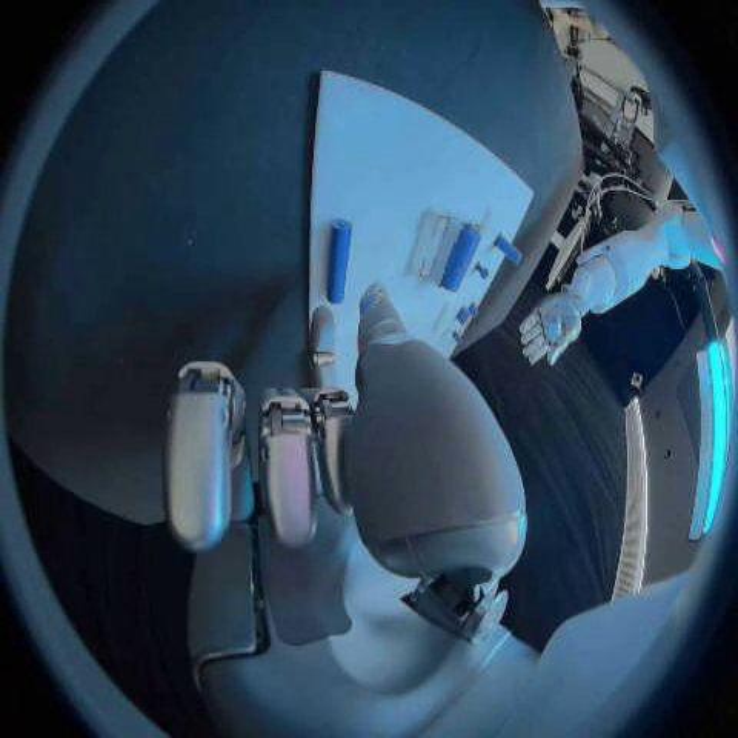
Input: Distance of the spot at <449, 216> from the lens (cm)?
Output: 18.7 cm
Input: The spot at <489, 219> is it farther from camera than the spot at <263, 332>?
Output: yes
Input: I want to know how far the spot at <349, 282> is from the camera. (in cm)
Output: 17.5 cm
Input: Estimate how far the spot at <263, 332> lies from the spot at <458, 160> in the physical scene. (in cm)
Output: 21.5 cm
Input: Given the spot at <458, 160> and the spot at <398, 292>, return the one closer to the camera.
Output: the spot at <458, 160>
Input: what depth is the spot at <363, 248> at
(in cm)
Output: 16.0 cm
